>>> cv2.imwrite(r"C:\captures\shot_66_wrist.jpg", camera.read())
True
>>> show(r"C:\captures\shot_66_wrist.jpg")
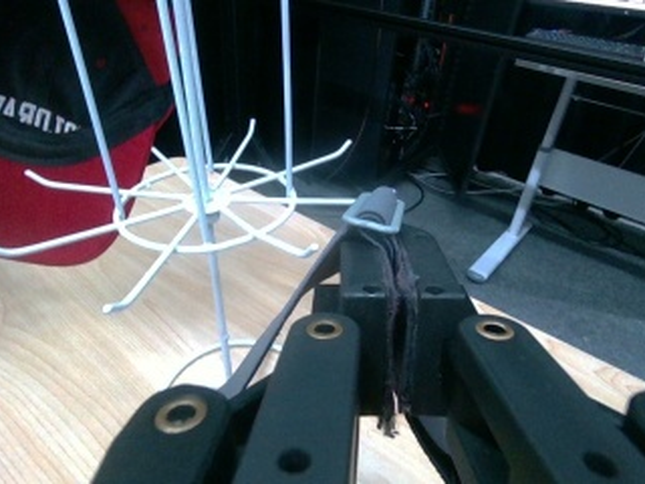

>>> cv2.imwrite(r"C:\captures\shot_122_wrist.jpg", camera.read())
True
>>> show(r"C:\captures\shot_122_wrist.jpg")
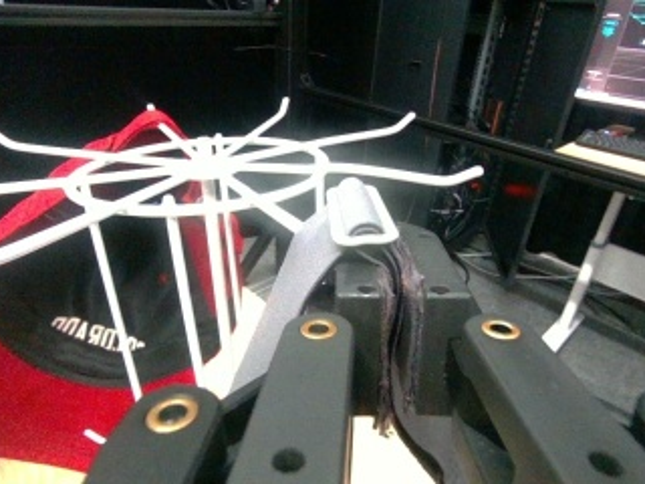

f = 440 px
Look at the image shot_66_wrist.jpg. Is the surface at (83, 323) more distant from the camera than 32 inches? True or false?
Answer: false
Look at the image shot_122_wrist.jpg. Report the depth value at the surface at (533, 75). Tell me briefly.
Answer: Somewhere near 64.2 inches.
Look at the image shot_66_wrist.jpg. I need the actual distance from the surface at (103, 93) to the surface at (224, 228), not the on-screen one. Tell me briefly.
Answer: Close to 10.4 inches.
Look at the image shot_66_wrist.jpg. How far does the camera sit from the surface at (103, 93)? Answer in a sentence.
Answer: Its depth is about 13.8 inches.
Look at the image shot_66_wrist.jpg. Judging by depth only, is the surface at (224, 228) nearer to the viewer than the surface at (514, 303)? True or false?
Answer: true
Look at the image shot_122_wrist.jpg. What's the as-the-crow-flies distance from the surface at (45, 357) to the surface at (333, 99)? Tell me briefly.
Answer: Close to 46.6 inches.
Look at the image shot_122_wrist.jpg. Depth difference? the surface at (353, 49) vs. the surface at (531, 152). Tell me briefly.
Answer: Roughly 22.9 inches farther from the camera.
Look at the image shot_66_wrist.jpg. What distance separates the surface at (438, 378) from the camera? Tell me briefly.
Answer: Close to 3.2 inches.
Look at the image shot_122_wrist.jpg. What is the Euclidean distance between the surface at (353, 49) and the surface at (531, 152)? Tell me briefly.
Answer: Somewhere around 32.9 inches.
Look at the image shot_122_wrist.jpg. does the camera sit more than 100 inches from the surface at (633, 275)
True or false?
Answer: false
